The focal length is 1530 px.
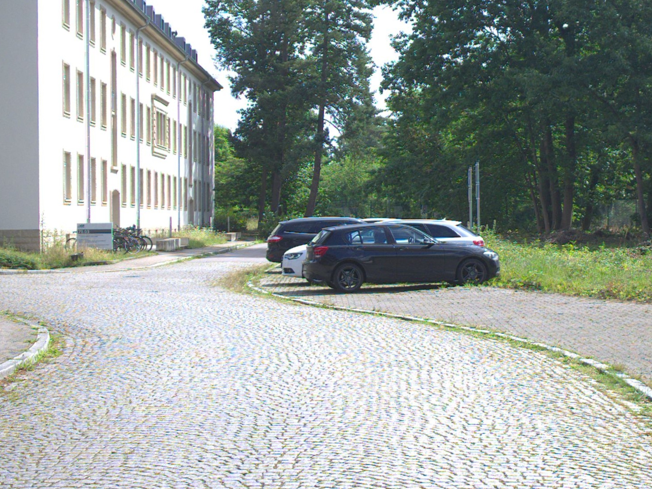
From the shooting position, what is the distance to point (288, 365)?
1595 cm

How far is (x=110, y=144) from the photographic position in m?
69.2

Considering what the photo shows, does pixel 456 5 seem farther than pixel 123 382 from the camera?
Yes

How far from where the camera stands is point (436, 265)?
32597 mm

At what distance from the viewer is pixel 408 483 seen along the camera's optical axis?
8.80 metres

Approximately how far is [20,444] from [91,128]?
5460 centimetres

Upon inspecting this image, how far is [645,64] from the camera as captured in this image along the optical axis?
66834 mm

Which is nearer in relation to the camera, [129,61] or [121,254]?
[121,254]

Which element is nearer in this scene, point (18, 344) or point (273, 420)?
point (273, 420)

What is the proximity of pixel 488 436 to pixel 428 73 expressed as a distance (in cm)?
6789

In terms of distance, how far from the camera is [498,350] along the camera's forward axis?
18134 mm

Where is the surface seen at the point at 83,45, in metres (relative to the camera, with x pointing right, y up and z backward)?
(-9.94, 8.10, -62.87)

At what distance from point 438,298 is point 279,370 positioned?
15.1 meters

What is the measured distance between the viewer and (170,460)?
968 cm

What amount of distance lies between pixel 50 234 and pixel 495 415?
4640 centimetres

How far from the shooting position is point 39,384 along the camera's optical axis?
14.9 metres

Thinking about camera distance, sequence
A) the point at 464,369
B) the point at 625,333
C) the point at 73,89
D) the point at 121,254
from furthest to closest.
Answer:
the point at 73,89, the point at 121,254, the point at 625,333, the point at 464,369

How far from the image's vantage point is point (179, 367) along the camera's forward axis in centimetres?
1598

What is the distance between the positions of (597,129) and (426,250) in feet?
158

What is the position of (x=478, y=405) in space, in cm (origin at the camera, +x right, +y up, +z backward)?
(127, -133, -1269)

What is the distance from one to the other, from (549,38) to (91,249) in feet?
101

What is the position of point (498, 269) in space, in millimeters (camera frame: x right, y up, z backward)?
(3720, -543, -32874)

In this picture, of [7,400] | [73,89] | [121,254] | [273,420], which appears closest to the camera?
[273,420]
